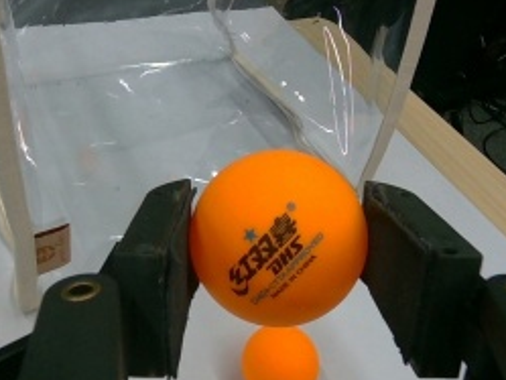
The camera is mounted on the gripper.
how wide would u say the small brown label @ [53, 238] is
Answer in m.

0.015

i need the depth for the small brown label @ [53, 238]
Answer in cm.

20.9

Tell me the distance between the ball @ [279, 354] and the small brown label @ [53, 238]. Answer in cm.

12.2

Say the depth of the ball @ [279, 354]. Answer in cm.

21.5

